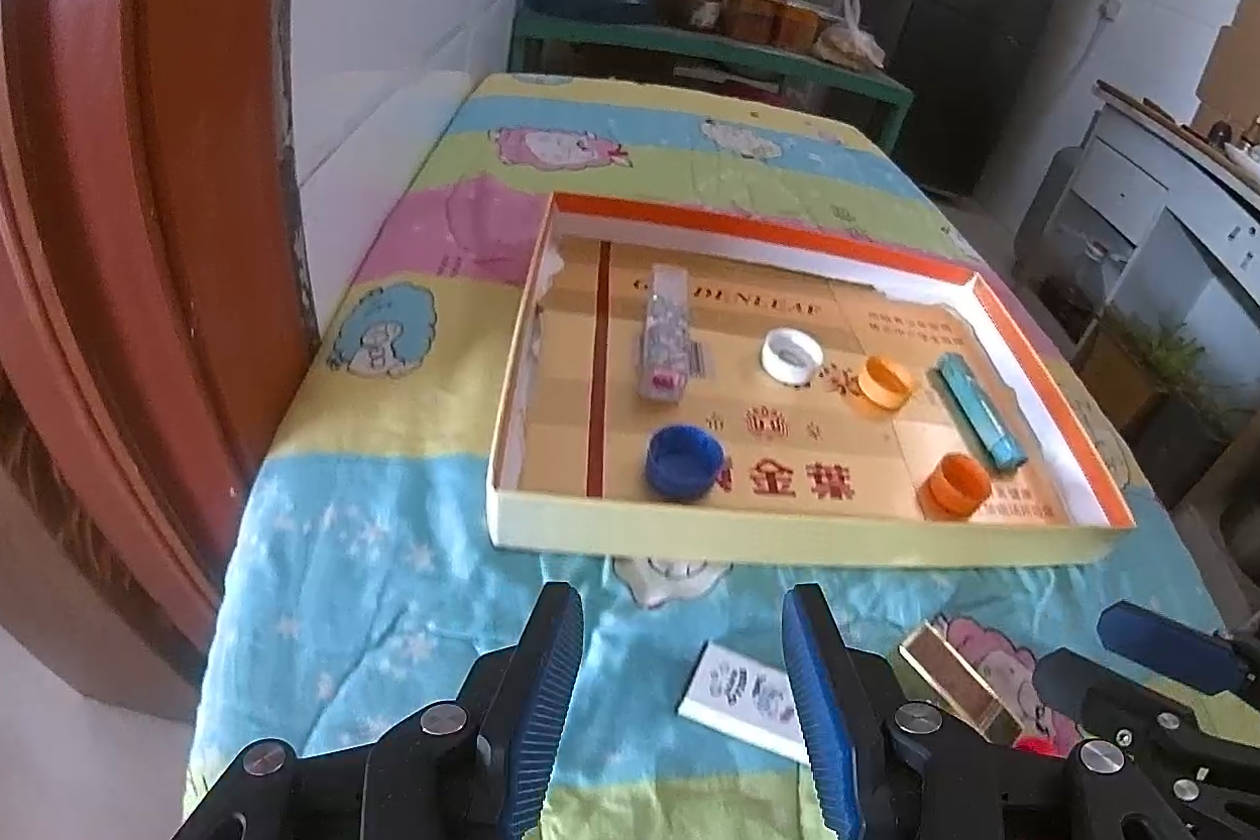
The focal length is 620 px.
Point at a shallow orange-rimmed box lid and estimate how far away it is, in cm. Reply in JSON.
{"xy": [800, 246], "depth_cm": 38.3}
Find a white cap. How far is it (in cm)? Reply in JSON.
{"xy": [793, 356], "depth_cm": 32.0}
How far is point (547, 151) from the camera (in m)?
0.47
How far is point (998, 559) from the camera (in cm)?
25.1
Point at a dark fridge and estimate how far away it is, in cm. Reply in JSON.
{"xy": [982, 9], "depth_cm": 166.5}
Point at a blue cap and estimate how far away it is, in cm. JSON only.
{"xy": [683, 460], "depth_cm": 24.9}
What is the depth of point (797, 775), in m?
0.18
